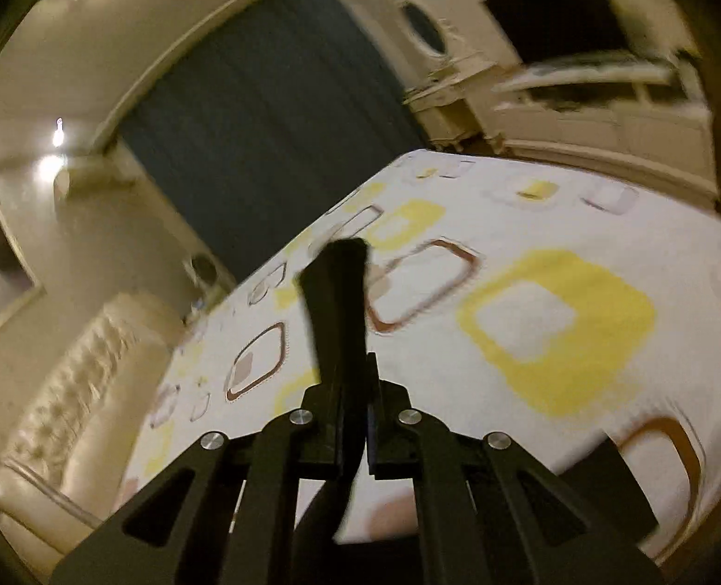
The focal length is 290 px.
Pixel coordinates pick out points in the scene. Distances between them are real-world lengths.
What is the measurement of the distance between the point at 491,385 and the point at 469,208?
44.7cm

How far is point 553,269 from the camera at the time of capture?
34.2 cm

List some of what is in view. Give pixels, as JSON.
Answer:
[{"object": "pants", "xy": [340, 306]}]

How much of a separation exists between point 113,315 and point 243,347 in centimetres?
131.5

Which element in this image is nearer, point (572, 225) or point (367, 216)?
point (572, 225)

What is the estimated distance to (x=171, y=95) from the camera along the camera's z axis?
203.7cm

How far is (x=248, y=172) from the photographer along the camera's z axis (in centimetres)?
258.4

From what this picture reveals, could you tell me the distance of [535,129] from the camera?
123.2 centimetres

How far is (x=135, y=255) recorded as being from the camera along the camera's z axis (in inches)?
81.22

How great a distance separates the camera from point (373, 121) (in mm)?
2570

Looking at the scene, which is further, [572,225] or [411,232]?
[411,232]

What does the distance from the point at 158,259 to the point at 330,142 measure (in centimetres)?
211.9

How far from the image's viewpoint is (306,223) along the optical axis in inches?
112.87

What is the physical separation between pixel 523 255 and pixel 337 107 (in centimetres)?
279.2

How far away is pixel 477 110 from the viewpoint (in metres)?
1.60

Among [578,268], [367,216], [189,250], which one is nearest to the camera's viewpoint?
[578,268]

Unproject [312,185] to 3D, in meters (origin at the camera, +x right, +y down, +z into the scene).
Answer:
(-0.484, -1.091, 2.731)

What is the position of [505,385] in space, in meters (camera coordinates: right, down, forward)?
(0.166, 0.107, 0.285)
